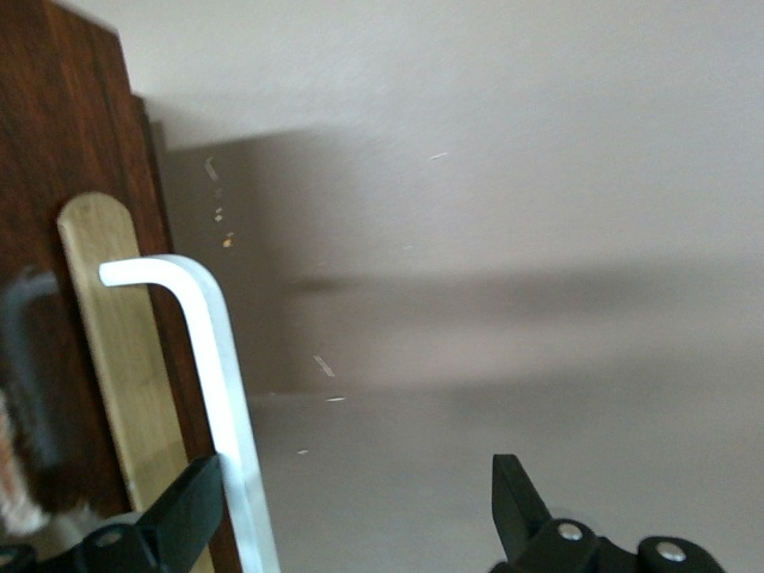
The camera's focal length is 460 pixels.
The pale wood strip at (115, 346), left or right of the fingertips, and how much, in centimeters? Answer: Left 8.0 centimeters
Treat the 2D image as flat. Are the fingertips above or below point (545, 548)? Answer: Above
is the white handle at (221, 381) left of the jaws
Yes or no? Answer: Yes
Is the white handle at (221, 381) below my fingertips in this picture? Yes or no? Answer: No
